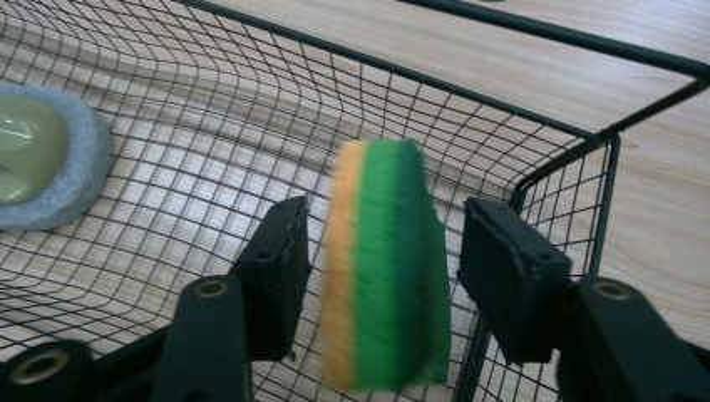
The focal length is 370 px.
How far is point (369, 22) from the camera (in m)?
0.24
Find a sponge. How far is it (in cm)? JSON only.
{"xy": [62, 198], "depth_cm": 18.6}
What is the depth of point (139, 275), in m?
0.19
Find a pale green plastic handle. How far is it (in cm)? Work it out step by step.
Pixel: (32, 126)
Opposite edges: (34, 99), (34, 196)
Apparent span = 196 - 99 = 97 px
Actual span ~ 5.1 cm
Depth = focal length * actual span / apparent span = 370 * 5.1 / 97 = 19.5 cm
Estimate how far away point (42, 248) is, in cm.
19.8
